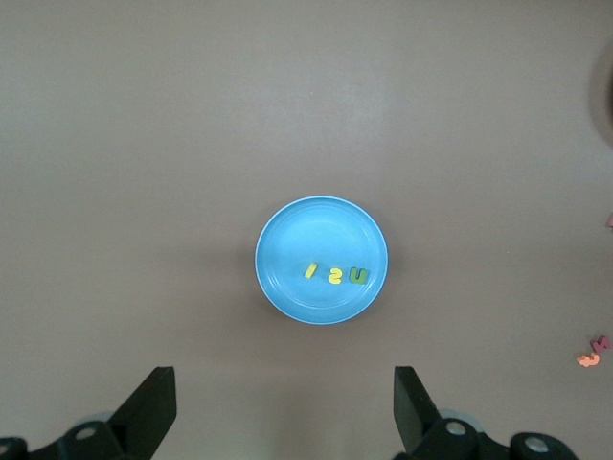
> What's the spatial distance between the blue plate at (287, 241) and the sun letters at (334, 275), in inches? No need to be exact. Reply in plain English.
Close to 4 inches.
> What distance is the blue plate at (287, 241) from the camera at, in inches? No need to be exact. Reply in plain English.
Depth: 22 inches.
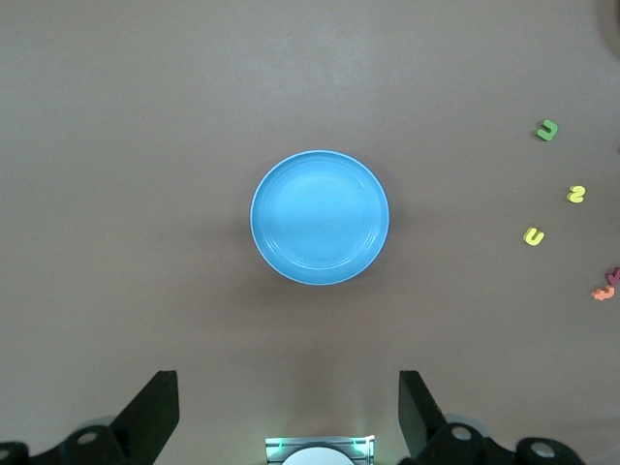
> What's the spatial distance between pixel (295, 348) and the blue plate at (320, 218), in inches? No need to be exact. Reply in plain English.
Close to 9 inches.
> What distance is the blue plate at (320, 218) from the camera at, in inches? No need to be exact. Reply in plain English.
Depth: 22 inches.
